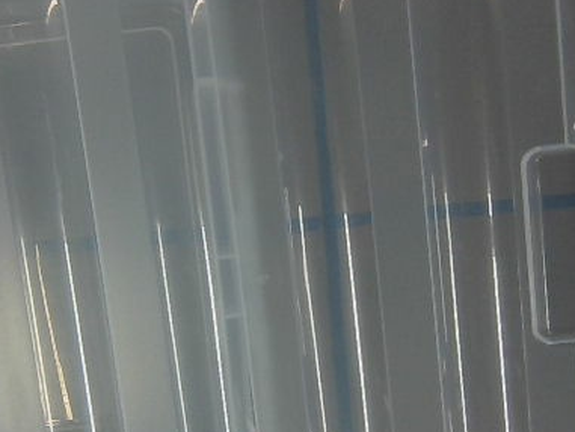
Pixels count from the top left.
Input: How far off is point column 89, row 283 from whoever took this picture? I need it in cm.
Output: Around 48.8 cm.
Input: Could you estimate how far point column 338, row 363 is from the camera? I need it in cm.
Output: Around 49.9 cm.
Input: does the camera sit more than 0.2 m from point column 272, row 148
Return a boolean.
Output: True
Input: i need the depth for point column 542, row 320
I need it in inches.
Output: Around 19.6 in.
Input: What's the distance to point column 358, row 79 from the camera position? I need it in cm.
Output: Around 48.7 cm.
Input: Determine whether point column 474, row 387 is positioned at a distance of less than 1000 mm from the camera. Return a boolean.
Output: True
